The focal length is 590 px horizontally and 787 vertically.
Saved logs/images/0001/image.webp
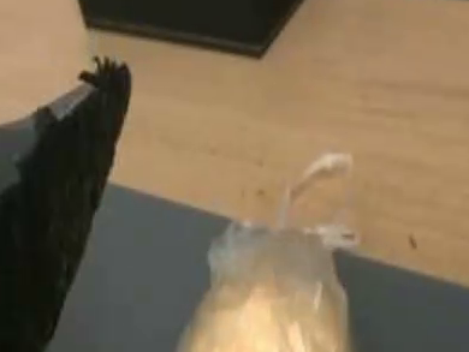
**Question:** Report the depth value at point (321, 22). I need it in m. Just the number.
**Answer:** 0.503

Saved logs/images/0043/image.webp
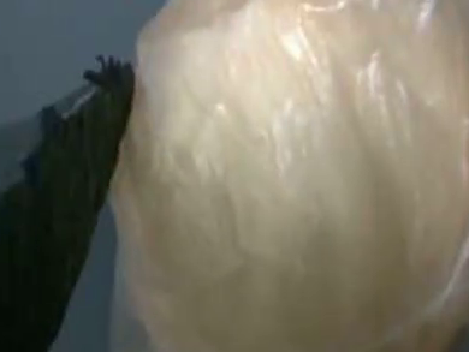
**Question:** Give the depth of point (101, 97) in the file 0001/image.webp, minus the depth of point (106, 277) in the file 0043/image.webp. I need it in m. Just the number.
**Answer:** -0.026

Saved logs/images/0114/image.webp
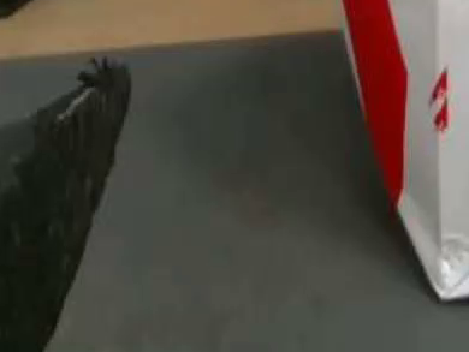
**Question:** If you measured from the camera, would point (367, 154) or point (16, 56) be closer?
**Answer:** point (367, 154)

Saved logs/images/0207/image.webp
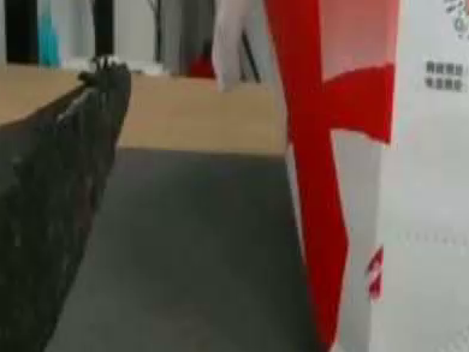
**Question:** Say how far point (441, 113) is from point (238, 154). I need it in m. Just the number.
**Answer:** 0.379

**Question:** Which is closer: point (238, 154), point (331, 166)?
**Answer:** point (331, 166)

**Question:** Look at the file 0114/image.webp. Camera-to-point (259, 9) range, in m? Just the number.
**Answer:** 0.685

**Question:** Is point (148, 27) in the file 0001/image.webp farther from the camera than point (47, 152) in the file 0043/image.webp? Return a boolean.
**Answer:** true

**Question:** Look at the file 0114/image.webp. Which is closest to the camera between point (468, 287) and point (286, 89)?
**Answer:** point (468, 287)

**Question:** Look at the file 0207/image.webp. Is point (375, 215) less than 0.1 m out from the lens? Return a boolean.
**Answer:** false

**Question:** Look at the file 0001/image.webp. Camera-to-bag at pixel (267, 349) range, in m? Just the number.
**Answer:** 0.244

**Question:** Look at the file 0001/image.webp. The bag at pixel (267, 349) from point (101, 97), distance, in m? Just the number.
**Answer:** 0.149

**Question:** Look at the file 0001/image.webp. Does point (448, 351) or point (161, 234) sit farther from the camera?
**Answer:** point (161, 234)

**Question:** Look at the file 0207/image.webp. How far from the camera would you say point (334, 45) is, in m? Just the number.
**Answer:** 0.313

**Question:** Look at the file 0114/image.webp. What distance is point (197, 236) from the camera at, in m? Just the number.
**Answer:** 0.366

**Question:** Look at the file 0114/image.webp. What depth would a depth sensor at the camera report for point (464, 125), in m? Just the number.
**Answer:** 0.260

